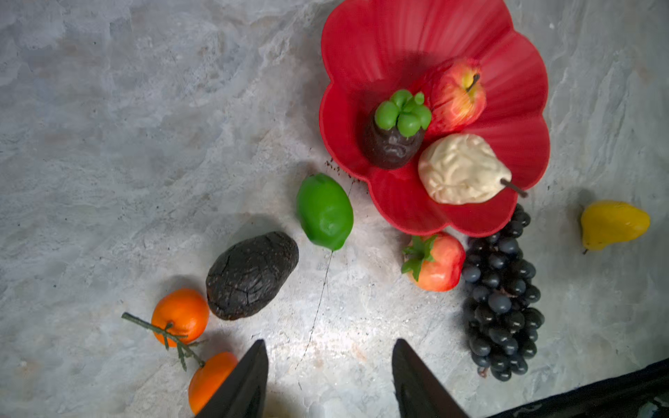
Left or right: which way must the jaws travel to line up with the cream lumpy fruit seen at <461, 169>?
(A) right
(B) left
(A) right
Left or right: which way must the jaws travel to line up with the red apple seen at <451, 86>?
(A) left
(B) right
(B) right
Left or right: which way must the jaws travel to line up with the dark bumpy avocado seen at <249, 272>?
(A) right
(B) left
(B) left
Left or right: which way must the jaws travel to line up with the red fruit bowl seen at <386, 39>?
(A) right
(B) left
(A) right
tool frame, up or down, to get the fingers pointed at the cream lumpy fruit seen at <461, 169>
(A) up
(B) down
(A) up
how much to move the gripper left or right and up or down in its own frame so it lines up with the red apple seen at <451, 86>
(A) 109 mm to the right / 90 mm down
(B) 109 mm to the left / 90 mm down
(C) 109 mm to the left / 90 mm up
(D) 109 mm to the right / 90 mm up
(D) 109 mm to the right / 90 mm up
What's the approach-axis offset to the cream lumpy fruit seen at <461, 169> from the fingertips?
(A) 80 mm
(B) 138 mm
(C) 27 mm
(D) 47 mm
(B) 138 mm
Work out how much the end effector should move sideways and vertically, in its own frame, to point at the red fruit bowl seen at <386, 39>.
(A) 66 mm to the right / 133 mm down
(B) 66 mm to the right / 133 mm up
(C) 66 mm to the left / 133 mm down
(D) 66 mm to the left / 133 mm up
(B) 66 mm to the right / 133 mm up
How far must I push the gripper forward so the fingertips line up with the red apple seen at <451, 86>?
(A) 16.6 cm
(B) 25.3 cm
(A) 16.6 cm
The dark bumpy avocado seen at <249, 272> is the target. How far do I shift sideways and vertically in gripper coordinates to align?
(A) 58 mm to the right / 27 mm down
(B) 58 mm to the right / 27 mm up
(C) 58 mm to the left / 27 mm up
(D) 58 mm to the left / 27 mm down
(D) 58 mm to the left / 27 mm down
